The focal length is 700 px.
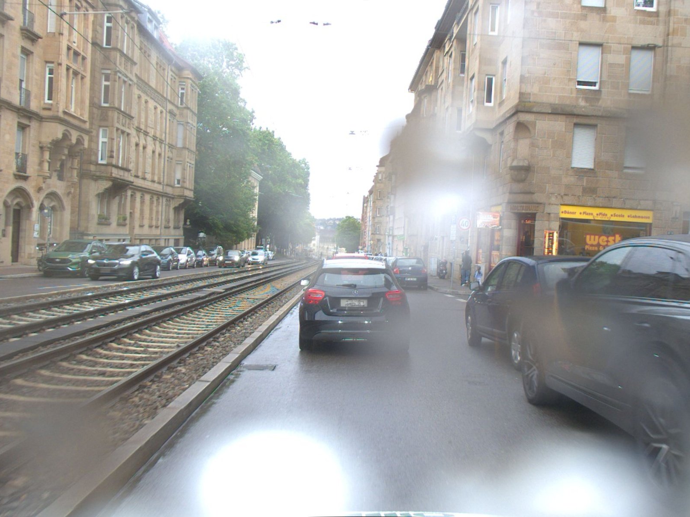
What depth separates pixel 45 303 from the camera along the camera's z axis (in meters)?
16.0

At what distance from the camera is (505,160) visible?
101 feet

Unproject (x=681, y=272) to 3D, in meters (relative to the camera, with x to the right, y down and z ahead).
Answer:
(2.31, 0.09, 4.72)

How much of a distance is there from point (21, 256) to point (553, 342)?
34.9 meters

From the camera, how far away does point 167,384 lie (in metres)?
7.84

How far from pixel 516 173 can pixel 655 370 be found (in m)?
25.0

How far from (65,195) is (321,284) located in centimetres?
3373

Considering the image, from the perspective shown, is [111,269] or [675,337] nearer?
[675,337]

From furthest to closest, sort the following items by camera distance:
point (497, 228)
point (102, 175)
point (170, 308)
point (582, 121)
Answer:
point (102, 175), point (497, 228), point (582, 121), point (170, 308)

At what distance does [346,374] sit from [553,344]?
307 cm

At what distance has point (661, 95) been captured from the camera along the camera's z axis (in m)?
28.5

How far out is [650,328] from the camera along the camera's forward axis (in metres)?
4.58

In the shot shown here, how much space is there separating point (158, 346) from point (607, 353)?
7.84m

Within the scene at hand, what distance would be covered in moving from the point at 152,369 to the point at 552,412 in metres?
4.55

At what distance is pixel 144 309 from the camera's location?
51.2ft

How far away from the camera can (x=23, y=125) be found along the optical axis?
114 ft

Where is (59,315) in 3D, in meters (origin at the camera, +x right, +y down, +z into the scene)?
(-6.15, 1.16, 15.18)

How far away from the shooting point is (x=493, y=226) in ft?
99.7

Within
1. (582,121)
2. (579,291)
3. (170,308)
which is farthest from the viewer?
(582,121)

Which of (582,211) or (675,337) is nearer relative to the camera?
(675,337)

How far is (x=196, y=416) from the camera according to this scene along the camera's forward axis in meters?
6.34

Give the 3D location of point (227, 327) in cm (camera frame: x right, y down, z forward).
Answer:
(-228, 127, 1354)

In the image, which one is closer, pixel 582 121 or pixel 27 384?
pixel 27 384
